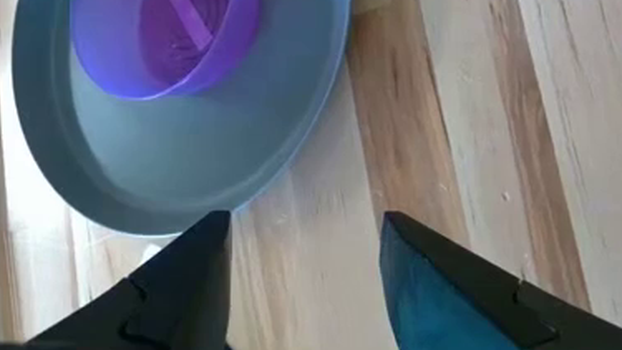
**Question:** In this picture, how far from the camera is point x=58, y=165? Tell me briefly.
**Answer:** Around 14.1 inches.

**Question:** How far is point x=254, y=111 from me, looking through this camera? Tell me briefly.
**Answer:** About 12.3 inches from the camera.

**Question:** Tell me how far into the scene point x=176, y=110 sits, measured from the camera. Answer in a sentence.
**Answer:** It's about 13.3 inches away.

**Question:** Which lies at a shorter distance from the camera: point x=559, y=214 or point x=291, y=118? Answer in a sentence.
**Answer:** It looks like point x=559, y=214 is nearer.

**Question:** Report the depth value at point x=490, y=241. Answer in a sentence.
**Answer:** The camera is 10.3 inches from point x=490, y=241.

